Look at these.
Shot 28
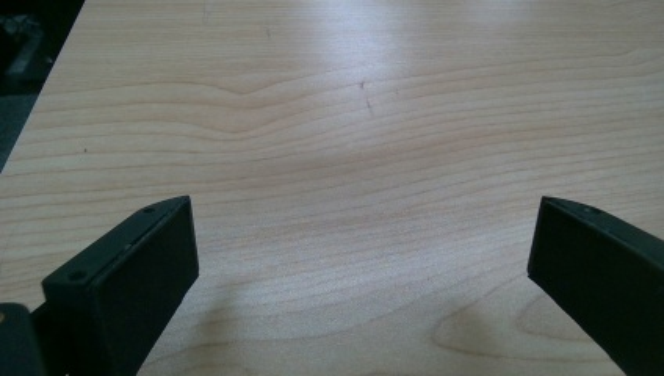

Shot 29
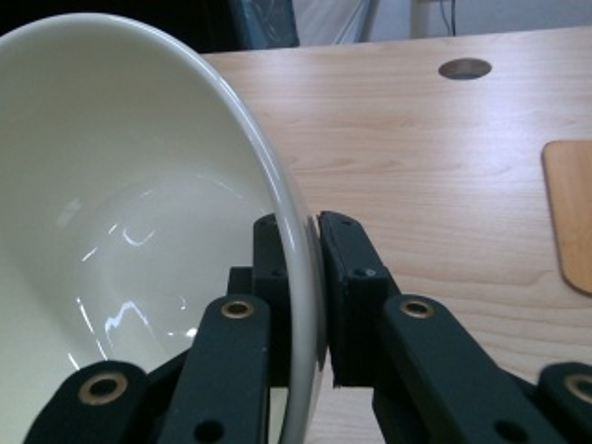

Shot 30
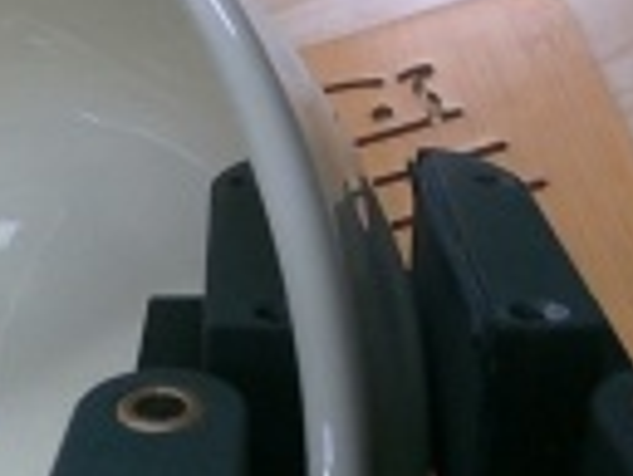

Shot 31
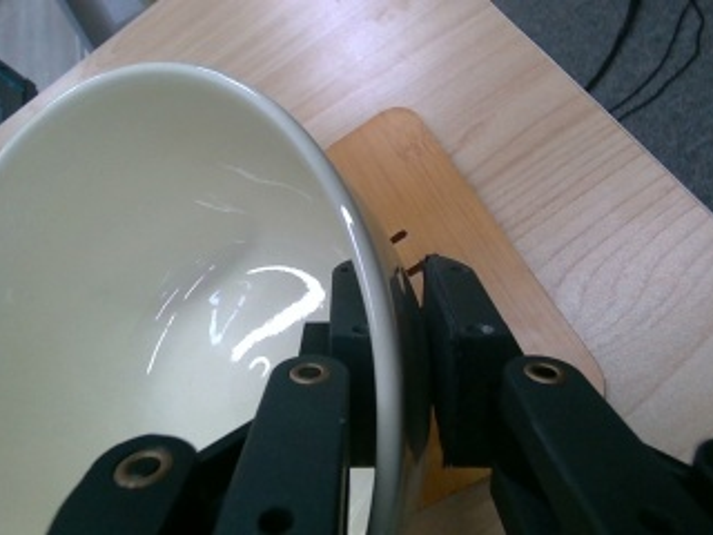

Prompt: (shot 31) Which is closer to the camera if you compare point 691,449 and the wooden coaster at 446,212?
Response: point 691,449

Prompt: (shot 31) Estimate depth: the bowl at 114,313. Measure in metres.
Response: 0.182

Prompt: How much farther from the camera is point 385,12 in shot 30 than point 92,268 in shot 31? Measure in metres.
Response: 0.131

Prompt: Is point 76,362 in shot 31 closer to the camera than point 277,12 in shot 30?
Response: yes

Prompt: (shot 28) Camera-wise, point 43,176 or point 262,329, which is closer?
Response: point 262,329

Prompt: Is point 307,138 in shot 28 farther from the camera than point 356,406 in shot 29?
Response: no

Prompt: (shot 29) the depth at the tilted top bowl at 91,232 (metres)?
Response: 0.171

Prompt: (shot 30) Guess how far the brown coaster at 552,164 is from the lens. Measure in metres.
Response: 0.252

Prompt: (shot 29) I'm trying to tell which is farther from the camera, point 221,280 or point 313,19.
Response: point 313,19

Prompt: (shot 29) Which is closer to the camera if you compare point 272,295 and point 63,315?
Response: point 272,295

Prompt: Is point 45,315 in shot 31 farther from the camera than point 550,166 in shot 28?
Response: yes

